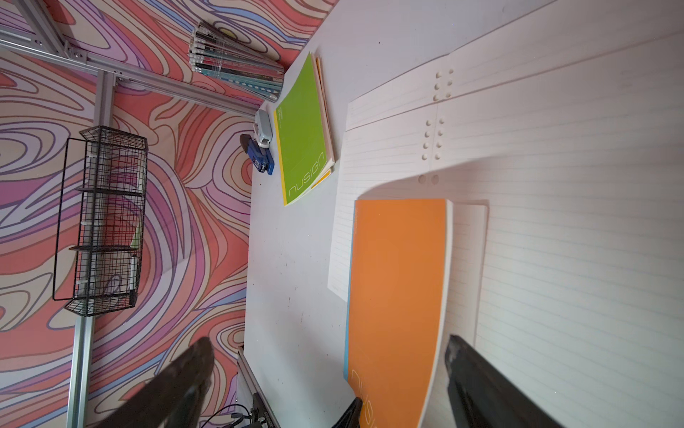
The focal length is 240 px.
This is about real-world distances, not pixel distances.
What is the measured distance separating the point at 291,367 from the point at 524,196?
17.48 inches

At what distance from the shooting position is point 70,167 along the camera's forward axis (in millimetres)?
576

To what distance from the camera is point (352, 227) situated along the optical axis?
0.312 m

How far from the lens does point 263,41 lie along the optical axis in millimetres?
529

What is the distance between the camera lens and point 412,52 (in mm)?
251

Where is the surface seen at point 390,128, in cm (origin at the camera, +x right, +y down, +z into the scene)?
(6.5, -8.8, 26.7)

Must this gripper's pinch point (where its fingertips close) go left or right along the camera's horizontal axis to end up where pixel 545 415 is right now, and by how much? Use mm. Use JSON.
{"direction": "right", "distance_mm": 52}

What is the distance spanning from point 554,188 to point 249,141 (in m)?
0.621

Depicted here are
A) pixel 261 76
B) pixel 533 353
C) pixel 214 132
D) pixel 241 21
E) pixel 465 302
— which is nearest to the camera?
pixel 533 353

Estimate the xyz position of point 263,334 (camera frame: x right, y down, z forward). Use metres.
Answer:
(-0.167, 0.274, 0.584)

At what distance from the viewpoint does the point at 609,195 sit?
129 mm

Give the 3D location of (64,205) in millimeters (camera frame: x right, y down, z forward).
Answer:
(-632, -19, 564)

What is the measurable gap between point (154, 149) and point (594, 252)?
869mm

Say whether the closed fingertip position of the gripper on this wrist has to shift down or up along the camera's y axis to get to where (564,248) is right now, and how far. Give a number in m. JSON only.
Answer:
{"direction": "up", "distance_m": 0.031}

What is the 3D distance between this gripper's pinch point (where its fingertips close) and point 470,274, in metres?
0.140

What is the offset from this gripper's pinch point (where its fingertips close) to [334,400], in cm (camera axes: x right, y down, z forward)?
(0.3, 18.7, 23.1)

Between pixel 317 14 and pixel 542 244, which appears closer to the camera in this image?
pixel 542 244

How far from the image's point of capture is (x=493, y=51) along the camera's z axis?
0.183 metres

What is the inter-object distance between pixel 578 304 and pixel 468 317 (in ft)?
0.215

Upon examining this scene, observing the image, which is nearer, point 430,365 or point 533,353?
point 533,353

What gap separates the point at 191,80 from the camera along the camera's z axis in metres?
0.688

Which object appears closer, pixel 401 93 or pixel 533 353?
pixel 533 353

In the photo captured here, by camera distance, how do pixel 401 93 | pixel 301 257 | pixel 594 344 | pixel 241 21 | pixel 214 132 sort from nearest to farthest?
pixel 594 344
pixel 401 93
pixel 301 257
pixel 241 21
pixel 214 132

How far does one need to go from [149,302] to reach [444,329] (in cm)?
76.7

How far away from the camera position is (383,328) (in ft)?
0.830

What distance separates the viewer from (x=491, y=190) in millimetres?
177

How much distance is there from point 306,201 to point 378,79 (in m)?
0.220
